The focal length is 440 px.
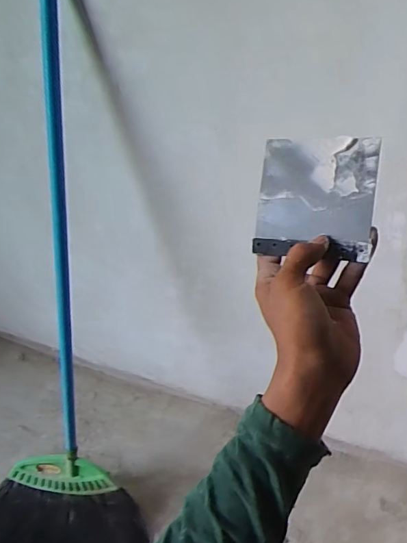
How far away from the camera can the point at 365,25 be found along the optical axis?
0.434 m

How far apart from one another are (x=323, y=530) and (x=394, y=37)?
753 mm

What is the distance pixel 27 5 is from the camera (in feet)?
2.344

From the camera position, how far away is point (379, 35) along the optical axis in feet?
1.418

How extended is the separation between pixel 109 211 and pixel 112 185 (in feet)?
0.145

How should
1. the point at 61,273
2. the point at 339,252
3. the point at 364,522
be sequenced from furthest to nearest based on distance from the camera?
1. the point at 364,522
2. the point at 61,273
3. the point at 339,252

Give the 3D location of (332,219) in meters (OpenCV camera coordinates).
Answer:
(0.108, -0.043, 0.368)

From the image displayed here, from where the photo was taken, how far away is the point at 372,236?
1.174 feet

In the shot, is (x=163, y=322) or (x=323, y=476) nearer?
(x=323, y=476)

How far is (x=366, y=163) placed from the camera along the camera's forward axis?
36.4 cm

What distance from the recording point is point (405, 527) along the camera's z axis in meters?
0.718

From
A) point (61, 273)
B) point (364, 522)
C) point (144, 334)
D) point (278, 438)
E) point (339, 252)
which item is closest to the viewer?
point (278, 438)

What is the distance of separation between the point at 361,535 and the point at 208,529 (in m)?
0.539

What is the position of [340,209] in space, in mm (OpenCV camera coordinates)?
(114, -51, 365)

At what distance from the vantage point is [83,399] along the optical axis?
3.198 ft

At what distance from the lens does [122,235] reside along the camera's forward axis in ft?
2.608

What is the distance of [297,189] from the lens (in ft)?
1.253

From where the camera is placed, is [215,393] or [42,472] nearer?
[42,472]

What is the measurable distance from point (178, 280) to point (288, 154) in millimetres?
400

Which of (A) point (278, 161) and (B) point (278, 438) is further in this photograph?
(A) point (278, 161)

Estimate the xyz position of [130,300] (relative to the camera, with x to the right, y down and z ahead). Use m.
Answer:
(-0.160, 0.066, 0.958)

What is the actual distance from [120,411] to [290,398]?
0.731 meters

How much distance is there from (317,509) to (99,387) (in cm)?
52.9
